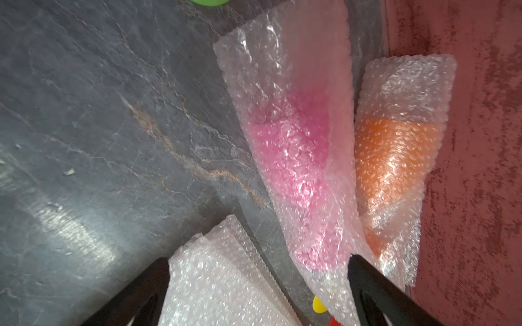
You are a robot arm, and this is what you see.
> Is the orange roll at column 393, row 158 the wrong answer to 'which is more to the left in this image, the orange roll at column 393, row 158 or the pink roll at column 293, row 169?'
yes
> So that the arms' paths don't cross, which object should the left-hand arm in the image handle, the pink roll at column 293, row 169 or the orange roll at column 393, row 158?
the pink roll
